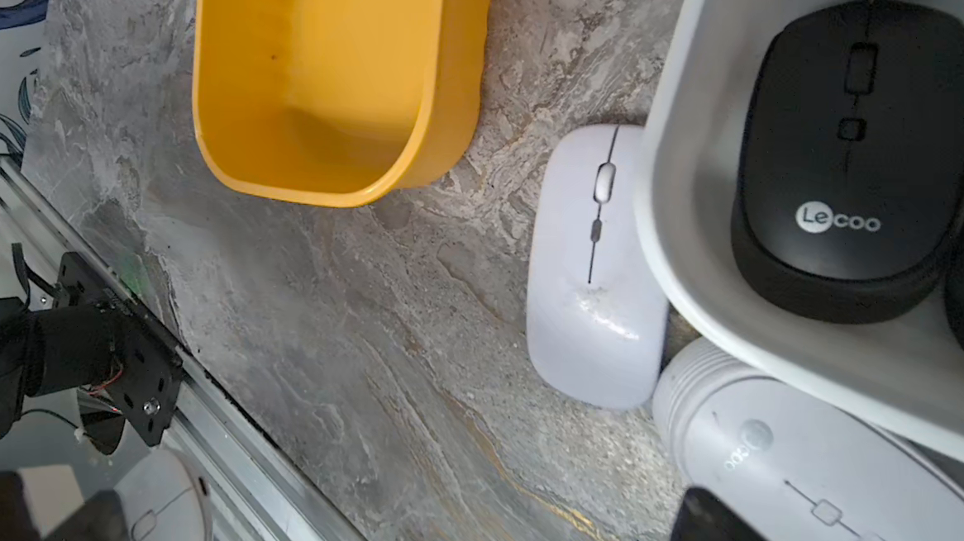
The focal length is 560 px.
Teleop check — nudging the hand 6 cm forward, would it still be short of the black mouse at 863,102?
a: No b: Yes
b

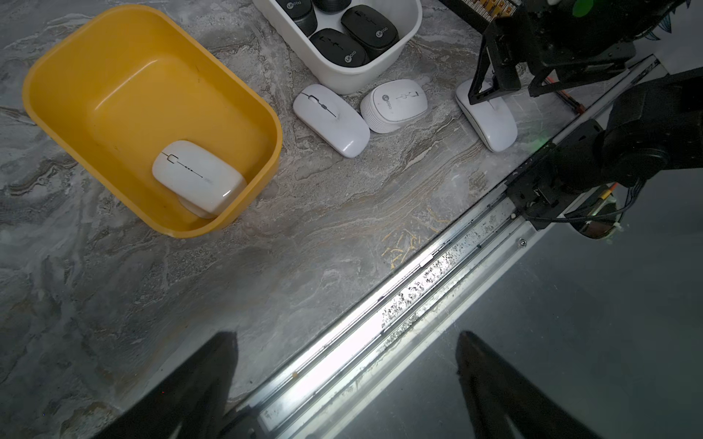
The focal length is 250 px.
Teleop check — nudging the hand 60 cm forward, would it still be short of the yellow bin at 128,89?
a: Yes b: No
b

